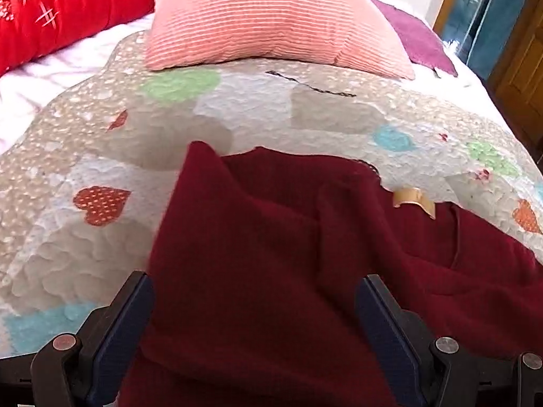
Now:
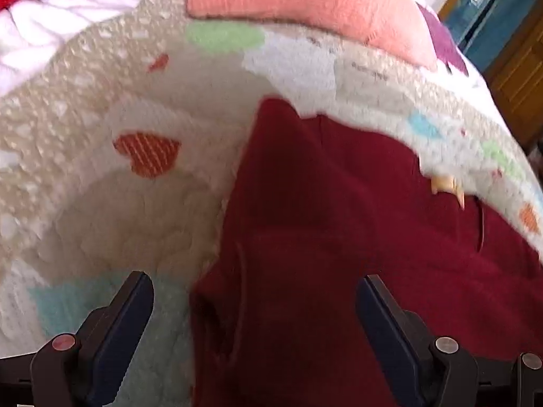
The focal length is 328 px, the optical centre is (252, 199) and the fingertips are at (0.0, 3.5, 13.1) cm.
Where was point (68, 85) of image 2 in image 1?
[40, 150]
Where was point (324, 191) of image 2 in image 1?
[238, 224]
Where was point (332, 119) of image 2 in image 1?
[273, 150]
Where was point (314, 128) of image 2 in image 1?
[238, 164]
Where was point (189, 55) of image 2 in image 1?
[146, 109]
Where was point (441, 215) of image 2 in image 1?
[402, 230]
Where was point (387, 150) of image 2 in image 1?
[331, 173]
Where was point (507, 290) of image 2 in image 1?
[483, 300]
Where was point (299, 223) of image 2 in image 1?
[212, 256]
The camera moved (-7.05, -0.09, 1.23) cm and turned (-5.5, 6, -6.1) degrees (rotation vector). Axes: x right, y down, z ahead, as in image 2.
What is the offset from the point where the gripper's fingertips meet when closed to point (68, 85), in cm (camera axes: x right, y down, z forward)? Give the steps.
In image 1: (40, 150)
Lens distortion: too large to triangulate
Depth: about 21.2 cm
Right of the camera: about -14.2 cm
Down from the camera: about -8.8 cm
From the fingertips = (right, down, depth) - fingertips = (-14.2, -8.8, 21.2) - (0.0, 3.5, 13.1) = (-14.2, -12.3, 8.1) cm
Would closing now pinch that exact spot? no
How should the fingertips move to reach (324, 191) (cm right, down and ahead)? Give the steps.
In image 1: (238, 224)
Lens distortion: small
With the camera's turn undone = (238, 224) rotated by (5.5, -6, 6.1) degrees = (202, 189)
Shift in x = 202 - 324 = -122 px
Pixels from centre = 202 - 252 = -50 px
Depth = (focal length * move right - pixels from centre * move ahead) / shift = (328 * (-7.05) - (-50) * 1.23) / (-122) = (-2312.4 - (-61.5)) / (-122) = -2250.9 / (-122) = 18.4 cm
Right of the camera = (x - centre x) * depth / focal length = (324 - 252) * 18.4 / 328 = 4.0 cm
Down from the camera = (y - centre y) * depth / focal length = (191 - 199) * 18.4 / 328 = -0.4 cm
From the fingertips = (right, down, depth) - fingertips = (4.0, -0.4, 18.4) - (0.0, 3.5, 13.1) = (4.0, -3.9, 5.3) cm
Would closing now pinch that exact spot? no
